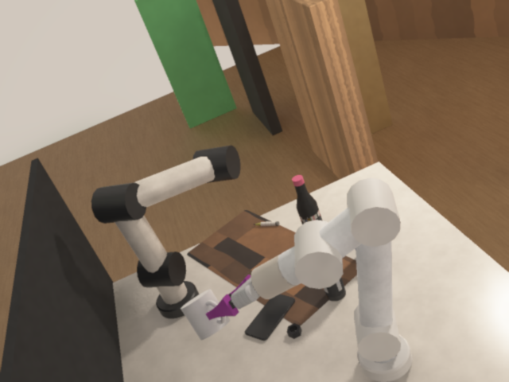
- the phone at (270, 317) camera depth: 1.50m
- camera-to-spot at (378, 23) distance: 5.18m
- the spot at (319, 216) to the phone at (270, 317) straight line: 0.32m
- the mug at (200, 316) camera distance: 1.20m
